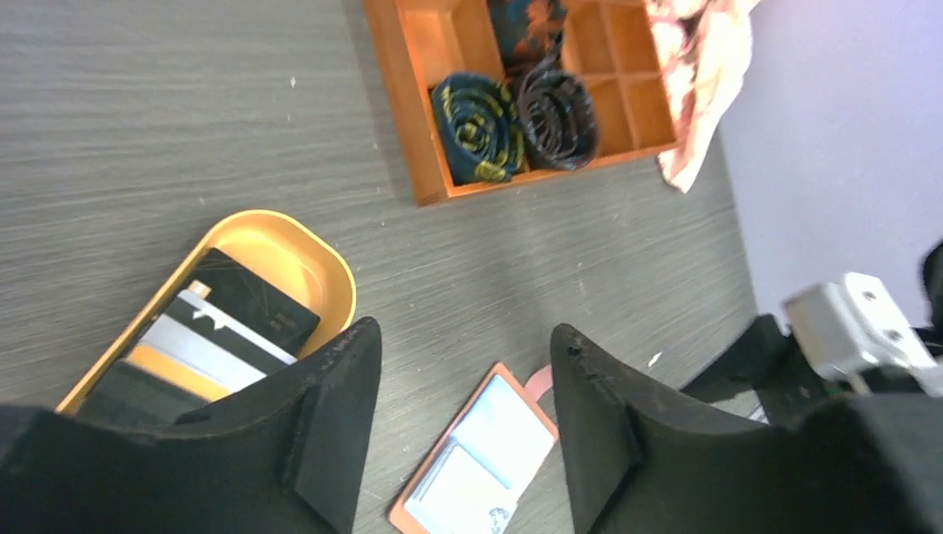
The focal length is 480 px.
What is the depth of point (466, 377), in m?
0.420
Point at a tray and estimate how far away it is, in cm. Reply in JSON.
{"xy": [260, 236], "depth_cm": 32.7}
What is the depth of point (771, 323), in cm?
27.6
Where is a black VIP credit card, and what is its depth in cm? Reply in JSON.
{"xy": [244, 295], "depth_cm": 31.0}
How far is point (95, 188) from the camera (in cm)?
28.1
